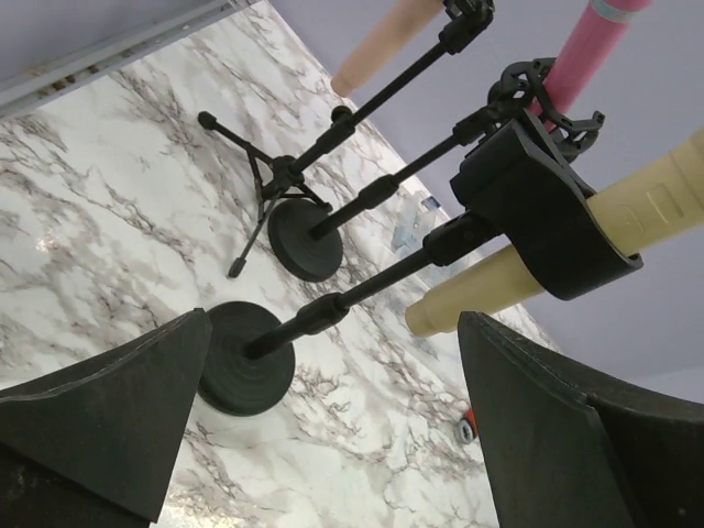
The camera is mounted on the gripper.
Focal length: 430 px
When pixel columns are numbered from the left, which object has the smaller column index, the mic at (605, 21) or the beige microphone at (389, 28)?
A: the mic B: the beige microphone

B

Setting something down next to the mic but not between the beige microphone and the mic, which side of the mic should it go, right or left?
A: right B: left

A

